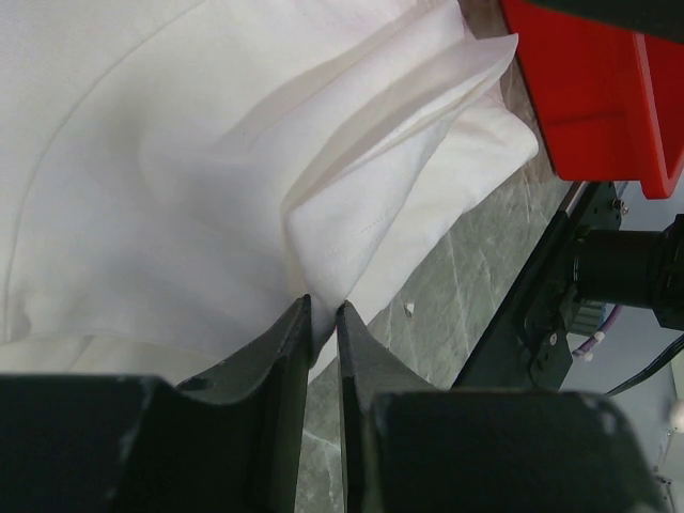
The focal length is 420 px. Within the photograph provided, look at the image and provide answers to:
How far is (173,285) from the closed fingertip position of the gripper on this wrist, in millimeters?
57

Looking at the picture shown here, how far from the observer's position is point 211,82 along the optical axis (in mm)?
163

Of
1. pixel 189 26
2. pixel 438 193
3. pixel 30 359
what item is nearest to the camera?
pixel 30 359

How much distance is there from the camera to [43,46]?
130 mm

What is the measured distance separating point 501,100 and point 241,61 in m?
0.184

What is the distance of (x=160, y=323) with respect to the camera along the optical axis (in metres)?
0.154

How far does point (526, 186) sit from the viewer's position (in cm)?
32.1

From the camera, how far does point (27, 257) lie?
13.1cm

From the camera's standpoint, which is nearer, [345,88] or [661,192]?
[345,88]

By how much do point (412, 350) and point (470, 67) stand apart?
15.7cm

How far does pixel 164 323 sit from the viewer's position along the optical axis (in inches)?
6.08

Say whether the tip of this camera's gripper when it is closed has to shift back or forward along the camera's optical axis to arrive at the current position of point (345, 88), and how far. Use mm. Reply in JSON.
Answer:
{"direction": "forward", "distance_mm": 28}

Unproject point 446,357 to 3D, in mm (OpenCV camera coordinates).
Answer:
(70, 65, 275)

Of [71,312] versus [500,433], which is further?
[71,312]

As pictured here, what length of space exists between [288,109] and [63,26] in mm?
82

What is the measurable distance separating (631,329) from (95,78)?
0.585 metres

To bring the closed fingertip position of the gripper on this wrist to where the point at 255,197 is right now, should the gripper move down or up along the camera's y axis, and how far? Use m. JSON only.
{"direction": "up", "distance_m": 0.042}

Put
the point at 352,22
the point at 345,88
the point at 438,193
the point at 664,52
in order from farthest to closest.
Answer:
the point at 664,52, the point at 438,193, the point at 352,22, the point at 345,88

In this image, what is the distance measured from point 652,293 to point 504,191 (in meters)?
0.134

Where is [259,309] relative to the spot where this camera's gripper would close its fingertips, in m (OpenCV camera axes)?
(-0.027, 0.003, 0.020)

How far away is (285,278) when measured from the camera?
171 mm

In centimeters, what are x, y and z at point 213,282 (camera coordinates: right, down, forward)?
(-4.8, 0.9, 15.9)

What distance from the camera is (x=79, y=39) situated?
0.444 feet

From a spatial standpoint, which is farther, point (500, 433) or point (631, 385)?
point (631, 385)

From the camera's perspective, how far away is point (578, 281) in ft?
1.149

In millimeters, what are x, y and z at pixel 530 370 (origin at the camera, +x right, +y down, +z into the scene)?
(152, 89, 332)

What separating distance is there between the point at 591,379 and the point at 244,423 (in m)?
0.482
